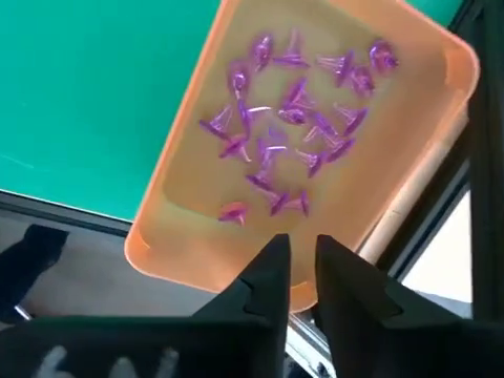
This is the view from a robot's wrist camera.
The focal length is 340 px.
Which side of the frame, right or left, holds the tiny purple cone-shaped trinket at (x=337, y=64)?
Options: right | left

right

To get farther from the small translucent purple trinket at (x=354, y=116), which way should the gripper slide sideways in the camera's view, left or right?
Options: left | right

left

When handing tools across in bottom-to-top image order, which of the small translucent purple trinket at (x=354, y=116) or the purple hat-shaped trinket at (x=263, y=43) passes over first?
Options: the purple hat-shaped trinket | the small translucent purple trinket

the small translucent purple trinket

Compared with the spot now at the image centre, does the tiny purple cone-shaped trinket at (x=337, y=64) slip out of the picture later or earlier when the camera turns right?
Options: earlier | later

later

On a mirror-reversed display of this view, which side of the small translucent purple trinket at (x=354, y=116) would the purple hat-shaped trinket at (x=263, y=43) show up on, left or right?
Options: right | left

right

